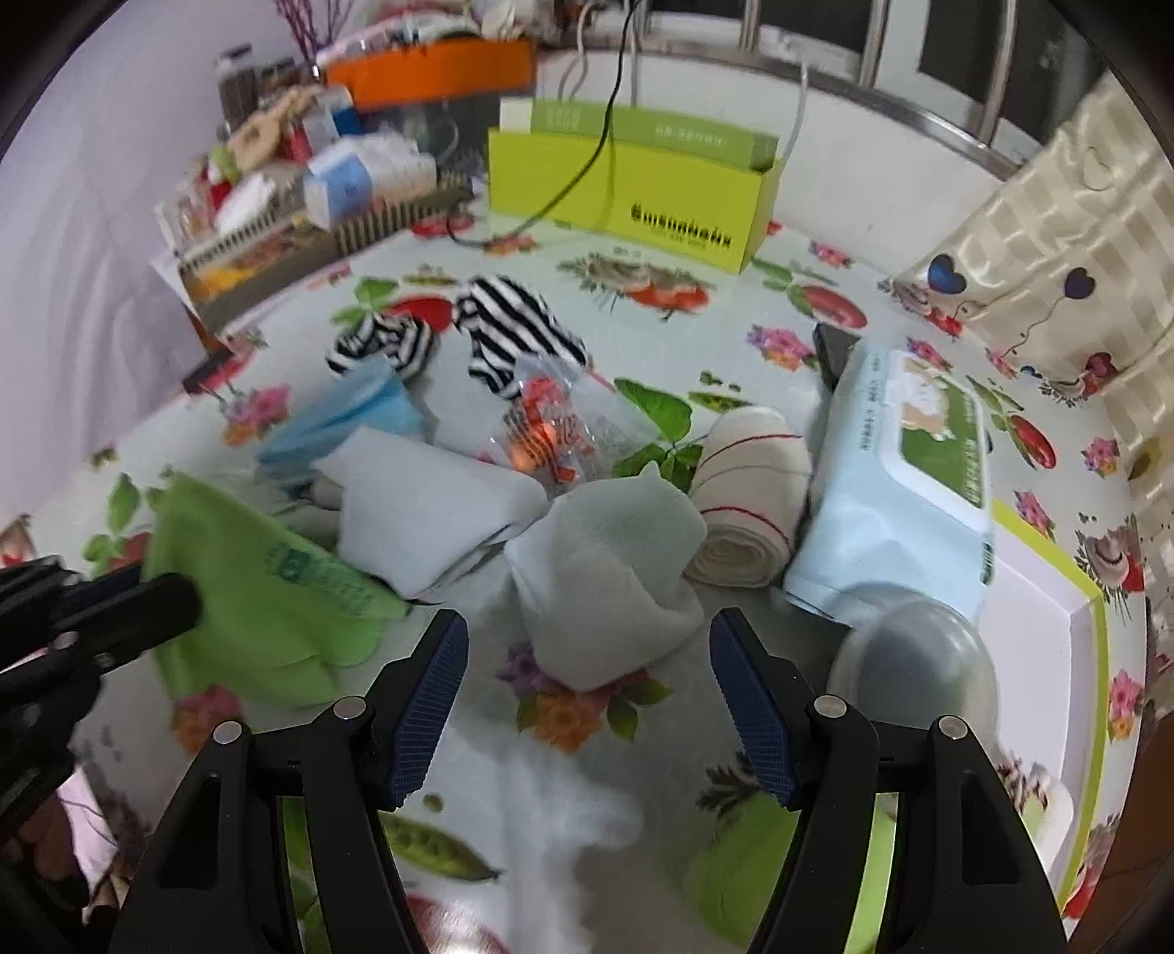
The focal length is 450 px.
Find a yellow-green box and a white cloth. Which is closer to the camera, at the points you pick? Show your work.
Yellow-green box: at (682, 203), depth: about 31.2 cm
White cloth: at (605, 594), depth: about 13.7 cm
Compare the depths: 13.7 < 31.2
Closer to the camera: white cloth
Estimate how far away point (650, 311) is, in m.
0.289
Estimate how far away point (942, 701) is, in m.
0.098
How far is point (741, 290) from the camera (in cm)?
32.3
